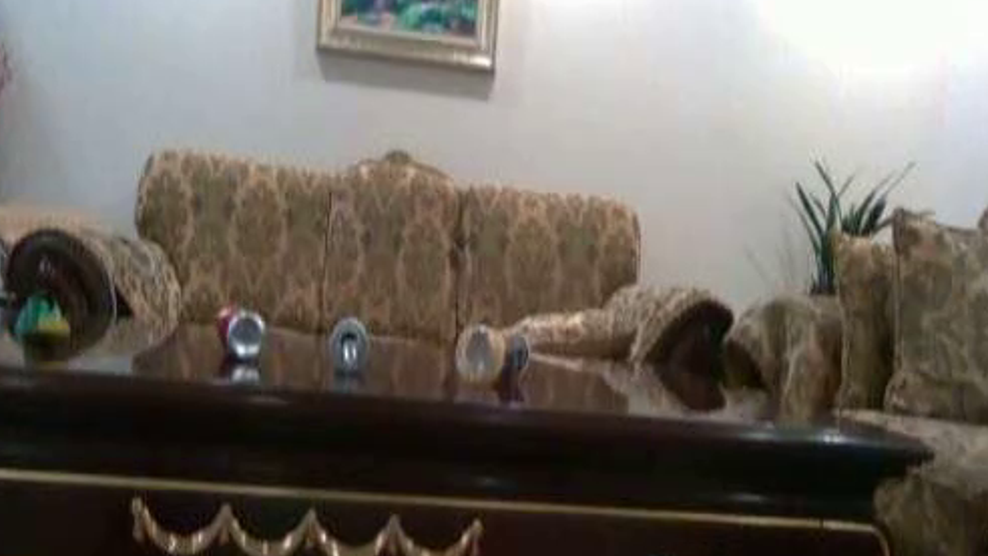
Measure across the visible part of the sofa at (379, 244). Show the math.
Physical size ≈ 203.3 cm
Opposite edges: (137, 225), (637, 265)
Apparent size = √((637 − 137)² + (265 − 225)²) = 502 px
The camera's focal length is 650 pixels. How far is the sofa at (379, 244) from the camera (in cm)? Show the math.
Distance from the camera = focal length × physical size ÷ apparent size = 650 × 203.3 ÷ 502 = 263.2 cm
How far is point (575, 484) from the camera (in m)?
0.910
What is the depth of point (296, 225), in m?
2.636
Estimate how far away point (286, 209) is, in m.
2.636
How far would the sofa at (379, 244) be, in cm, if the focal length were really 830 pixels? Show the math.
Distance from the camera = focal length × physical size ÷ apparent size = 830 × 203.3 ÷ 502 = 336.1 cm
